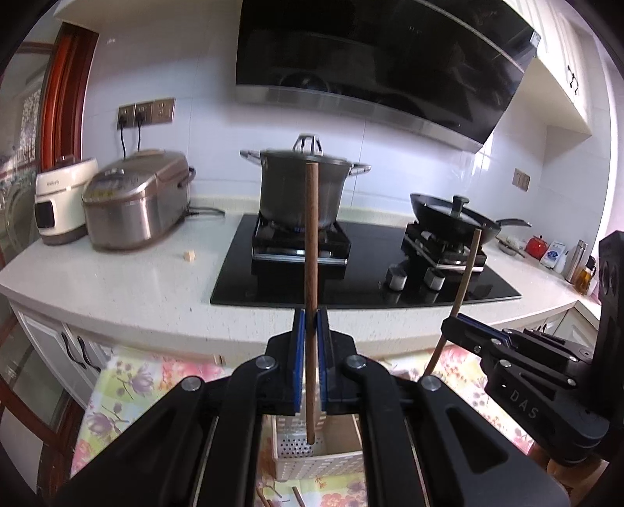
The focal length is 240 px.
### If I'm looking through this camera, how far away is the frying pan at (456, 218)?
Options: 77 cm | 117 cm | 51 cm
51 cm

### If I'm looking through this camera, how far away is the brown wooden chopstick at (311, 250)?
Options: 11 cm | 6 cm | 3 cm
11 cm

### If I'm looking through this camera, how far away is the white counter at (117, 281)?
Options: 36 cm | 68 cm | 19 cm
36 cm

